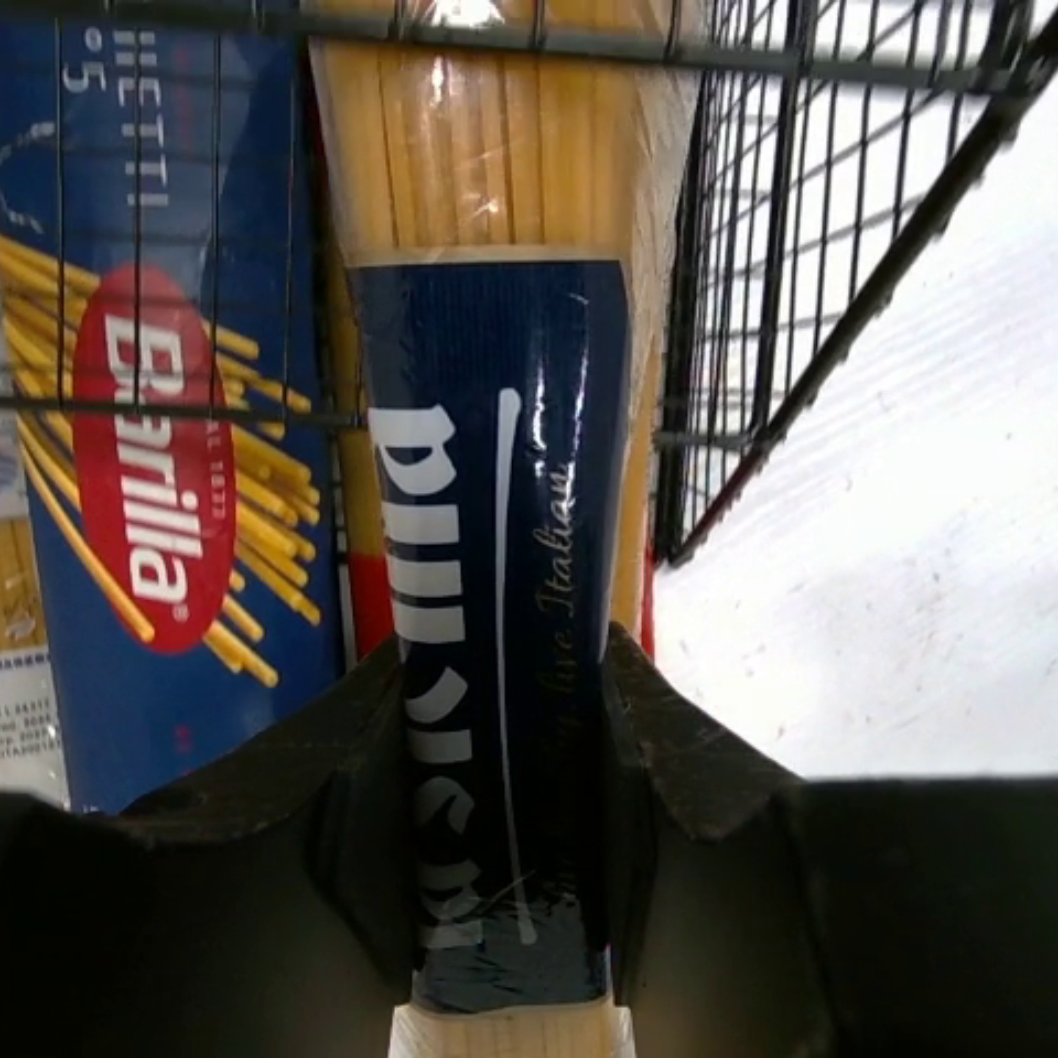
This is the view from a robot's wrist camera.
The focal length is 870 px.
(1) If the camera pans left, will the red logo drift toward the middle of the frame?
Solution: Yes
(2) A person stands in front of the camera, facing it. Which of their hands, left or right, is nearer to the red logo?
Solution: Right
